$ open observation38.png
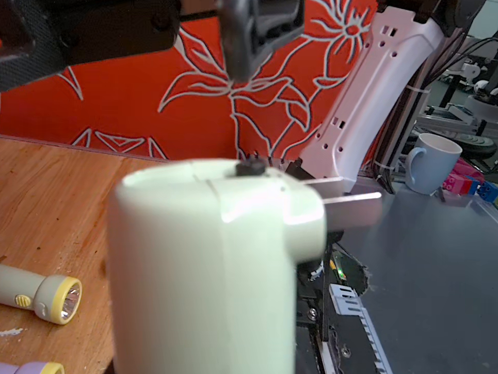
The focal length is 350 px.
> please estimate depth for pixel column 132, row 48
5.3 inches.
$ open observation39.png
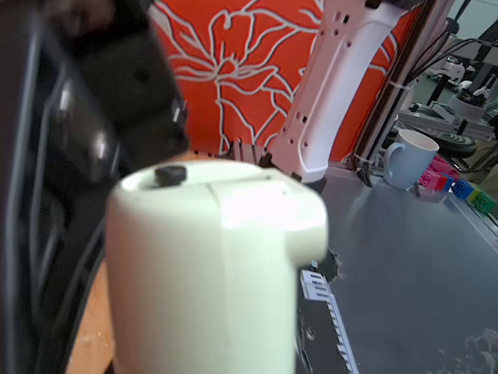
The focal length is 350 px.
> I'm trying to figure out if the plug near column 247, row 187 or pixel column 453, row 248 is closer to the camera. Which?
The plug near column 247, row 187.
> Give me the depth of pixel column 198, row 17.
25.2 inches.
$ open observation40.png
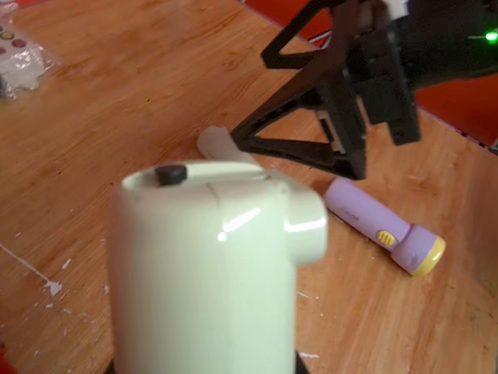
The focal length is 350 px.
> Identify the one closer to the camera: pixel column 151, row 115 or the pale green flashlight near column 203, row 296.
The pale green flashlight near column 203, row 296.
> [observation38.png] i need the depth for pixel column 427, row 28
14.7 inches.
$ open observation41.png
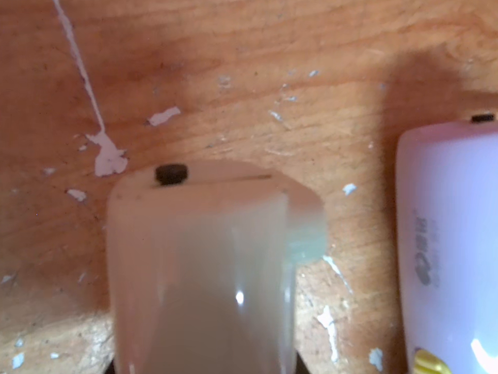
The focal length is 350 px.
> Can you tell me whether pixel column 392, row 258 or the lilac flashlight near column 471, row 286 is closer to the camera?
The lilac flashlight near column 471, row 286.
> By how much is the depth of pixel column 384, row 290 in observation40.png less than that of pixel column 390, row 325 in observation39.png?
4.7 inches.
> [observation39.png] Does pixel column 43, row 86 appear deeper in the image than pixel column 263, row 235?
Yes.
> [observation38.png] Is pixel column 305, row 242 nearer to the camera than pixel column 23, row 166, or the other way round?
Pixel column 305, row 242.
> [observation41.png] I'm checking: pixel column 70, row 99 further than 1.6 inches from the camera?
Yes.
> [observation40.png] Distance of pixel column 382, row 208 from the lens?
15.3 inches.
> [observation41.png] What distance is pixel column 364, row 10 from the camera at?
4.6 inches.
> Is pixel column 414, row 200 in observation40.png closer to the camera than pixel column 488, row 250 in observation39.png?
Yes.
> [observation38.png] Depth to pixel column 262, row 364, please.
2.5 inches.
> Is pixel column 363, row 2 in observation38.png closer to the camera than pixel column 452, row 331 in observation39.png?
No.
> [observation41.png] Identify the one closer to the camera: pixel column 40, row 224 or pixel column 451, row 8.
Pixel column 40, row 224.
